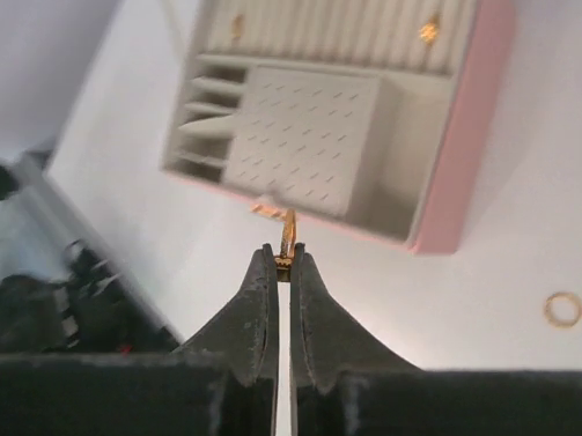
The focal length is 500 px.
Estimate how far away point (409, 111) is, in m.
0.331
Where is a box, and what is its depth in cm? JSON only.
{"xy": [374, 4], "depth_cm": 33.1}
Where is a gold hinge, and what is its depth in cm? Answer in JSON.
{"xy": [264, 209], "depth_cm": 35.3}
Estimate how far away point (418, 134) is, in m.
0.331
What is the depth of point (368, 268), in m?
0.391
